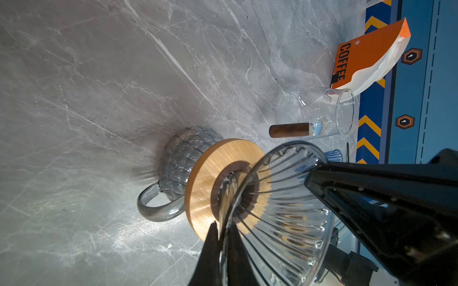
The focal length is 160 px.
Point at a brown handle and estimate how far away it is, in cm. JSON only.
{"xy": [296, 129], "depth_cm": 26.3}
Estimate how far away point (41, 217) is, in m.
0.162
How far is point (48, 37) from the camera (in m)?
0.153
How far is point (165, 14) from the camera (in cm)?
20.7
